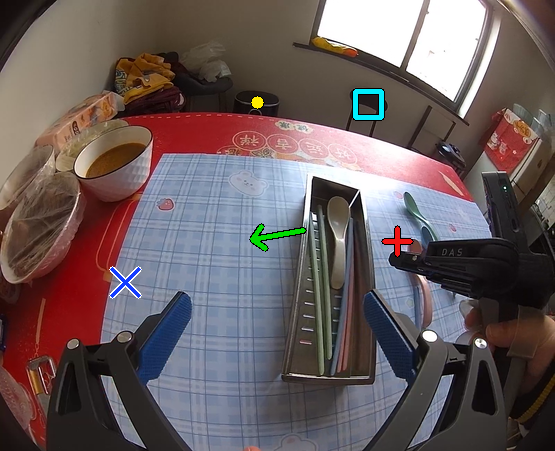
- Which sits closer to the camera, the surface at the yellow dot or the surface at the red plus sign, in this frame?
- The surface at the red plus sign is closest.
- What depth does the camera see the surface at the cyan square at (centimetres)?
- Estimated at 103.6 cm.
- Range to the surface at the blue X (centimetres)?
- It's 21.1 cm away.
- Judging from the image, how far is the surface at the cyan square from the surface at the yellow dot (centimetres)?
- Just about 67.0 cm.
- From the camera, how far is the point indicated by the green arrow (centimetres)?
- It's about 28.4 cm away.
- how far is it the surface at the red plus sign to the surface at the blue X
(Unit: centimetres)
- roughly 41.7 cm
